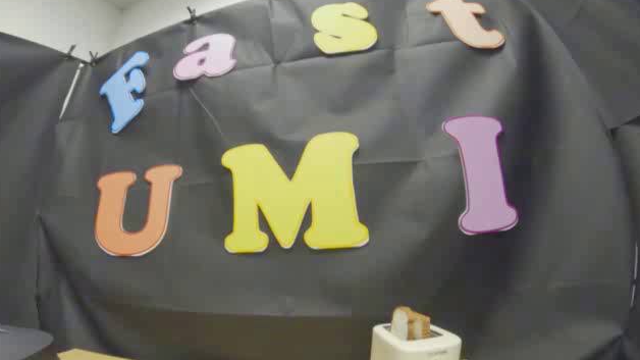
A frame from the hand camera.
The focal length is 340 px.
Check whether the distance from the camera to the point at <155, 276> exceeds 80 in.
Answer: No
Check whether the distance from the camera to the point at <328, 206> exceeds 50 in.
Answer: No
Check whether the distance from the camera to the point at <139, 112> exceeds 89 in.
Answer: No
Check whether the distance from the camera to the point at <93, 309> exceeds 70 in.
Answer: No
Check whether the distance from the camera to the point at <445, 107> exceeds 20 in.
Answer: Yes
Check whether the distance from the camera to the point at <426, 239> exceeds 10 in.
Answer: Yes
